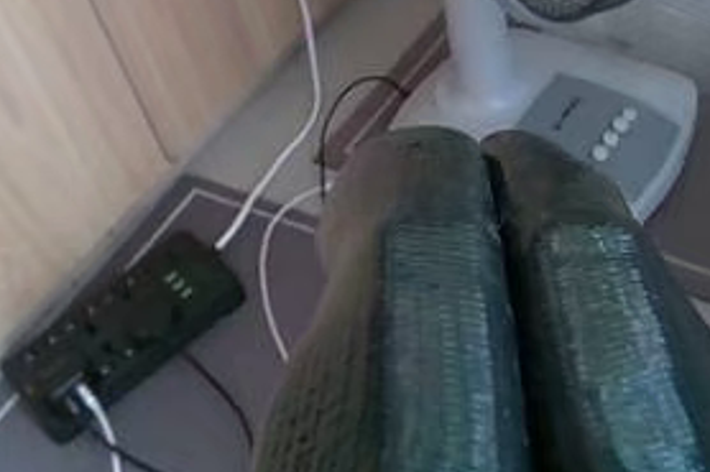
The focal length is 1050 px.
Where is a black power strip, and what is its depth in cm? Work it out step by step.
Location: (128, 325)
Edges: (28, 405), (218, 255)
Size in the image = √((218 - 28)² + (405 - 255)²) = 242 px
True size ≈ 19.4 cm
Distance from the camera = focal length · true size / size in the image = 1050 · 19.4 / 242 = 84.2 cm
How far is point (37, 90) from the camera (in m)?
0.84
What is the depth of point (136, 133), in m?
0.95
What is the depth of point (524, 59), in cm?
95.5
